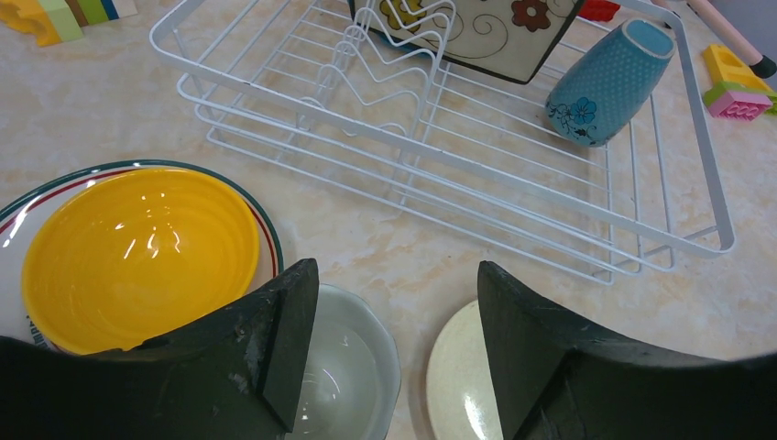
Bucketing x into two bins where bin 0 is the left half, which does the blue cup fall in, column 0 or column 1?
Column 1.
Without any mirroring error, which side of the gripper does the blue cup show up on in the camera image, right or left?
Right.
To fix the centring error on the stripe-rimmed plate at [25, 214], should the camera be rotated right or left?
Left.
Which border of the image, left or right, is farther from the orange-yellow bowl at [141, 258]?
Right.
